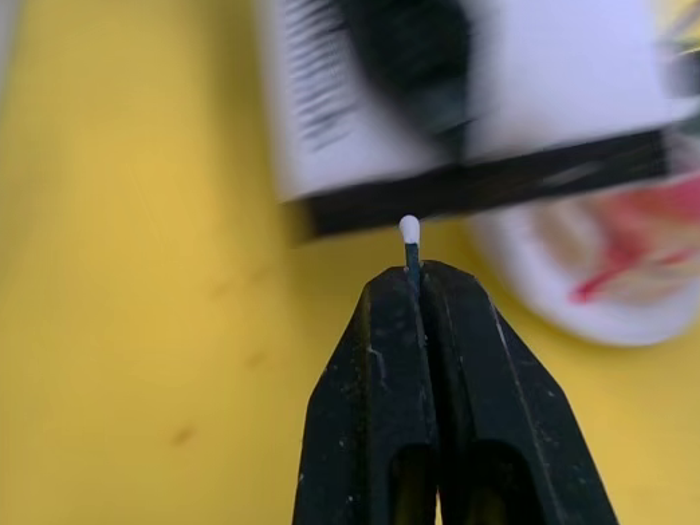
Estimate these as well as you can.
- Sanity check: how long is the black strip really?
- About 8.2 cm
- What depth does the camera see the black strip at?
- About 10.8 cm
